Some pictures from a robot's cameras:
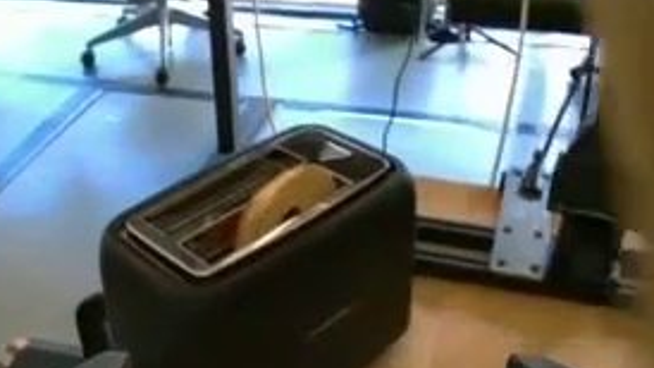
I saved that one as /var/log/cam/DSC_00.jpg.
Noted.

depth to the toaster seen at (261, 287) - 0.51 meters.
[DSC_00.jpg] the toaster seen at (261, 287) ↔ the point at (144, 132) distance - 2.32 meters.
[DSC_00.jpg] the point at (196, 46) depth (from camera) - 3.33 meters.
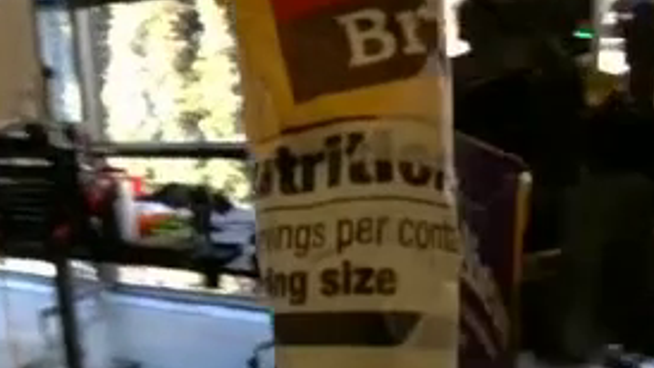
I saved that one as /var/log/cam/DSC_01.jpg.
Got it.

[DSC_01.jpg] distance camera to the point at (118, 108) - 3.92 meters.
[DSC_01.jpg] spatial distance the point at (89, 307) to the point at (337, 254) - 4.28 meters.
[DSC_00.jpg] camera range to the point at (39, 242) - 2.17 meters.
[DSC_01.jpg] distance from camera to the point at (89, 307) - 4.09 meters.
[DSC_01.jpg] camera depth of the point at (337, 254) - 0.08 meters.
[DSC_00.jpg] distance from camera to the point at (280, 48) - 3.36 meters.
